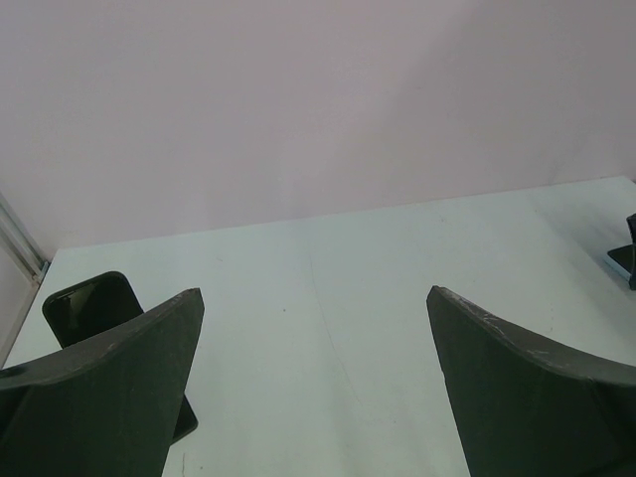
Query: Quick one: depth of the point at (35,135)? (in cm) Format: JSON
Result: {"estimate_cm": 52.9}
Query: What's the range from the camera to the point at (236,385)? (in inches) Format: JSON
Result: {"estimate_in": 18.9}
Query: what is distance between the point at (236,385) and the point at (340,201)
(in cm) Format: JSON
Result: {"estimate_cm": 36.2}
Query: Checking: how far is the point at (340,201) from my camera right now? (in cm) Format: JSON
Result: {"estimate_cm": 70.0}
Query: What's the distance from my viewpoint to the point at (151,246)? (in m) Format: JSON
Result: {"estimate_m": 0.662}
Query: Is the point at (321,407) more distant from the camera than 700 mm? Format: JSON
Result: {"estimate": false}
